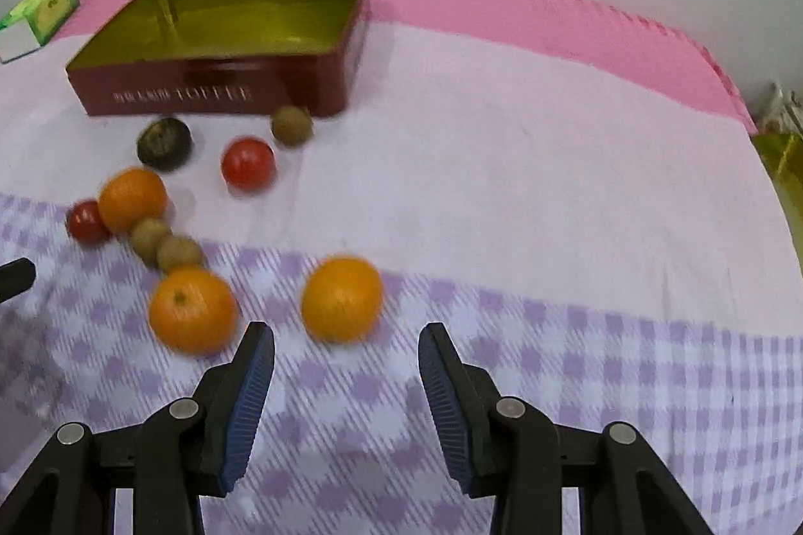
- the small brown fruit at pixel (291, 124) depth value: 9.2 in
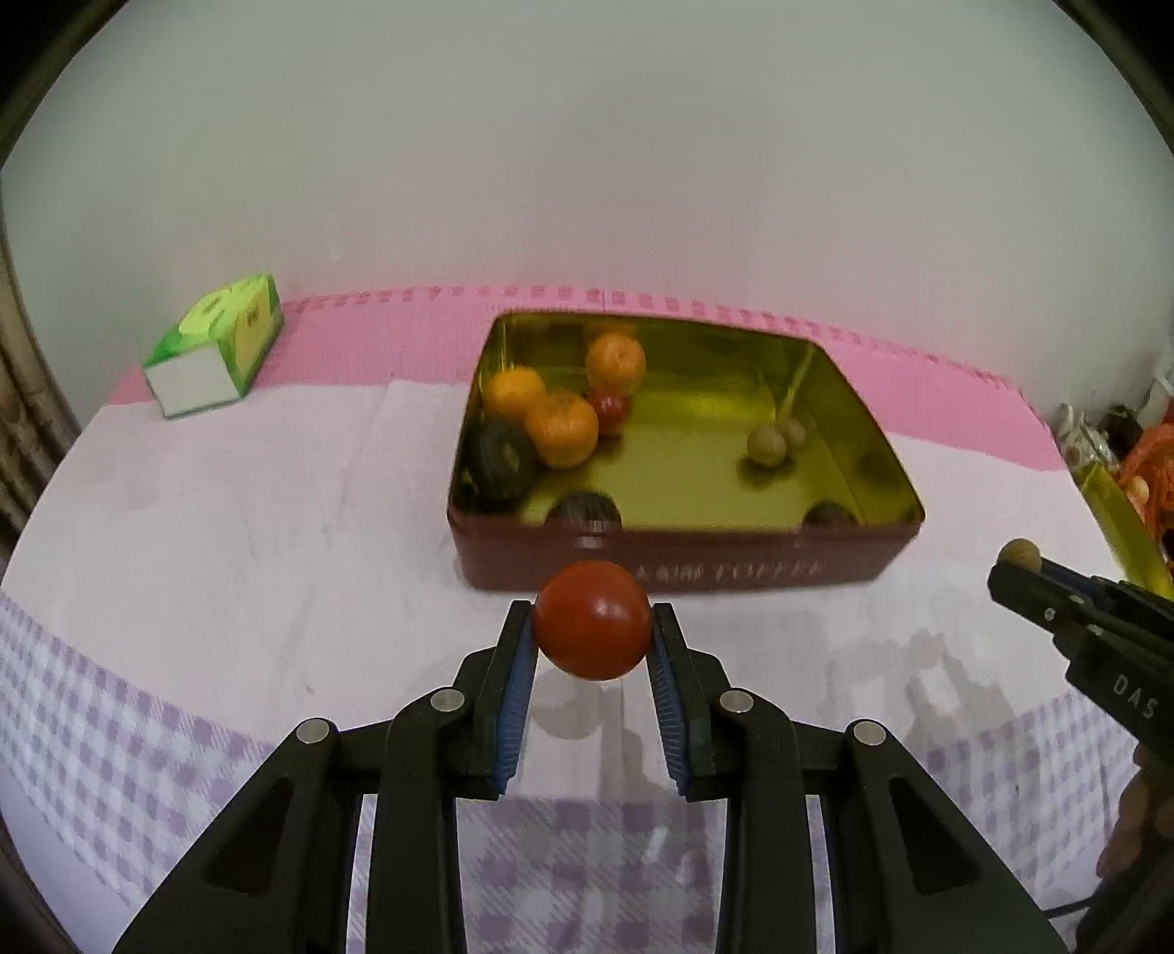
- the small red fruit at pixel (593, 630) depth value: 4.0 in
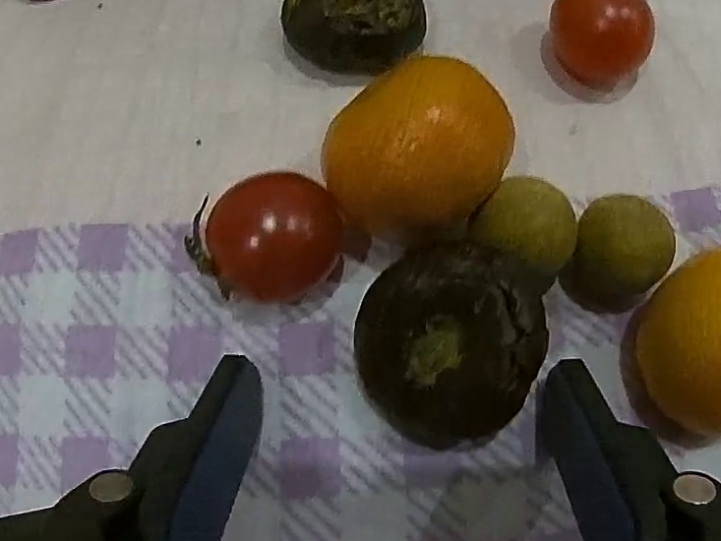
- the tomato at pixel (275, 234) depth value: 4.6 in
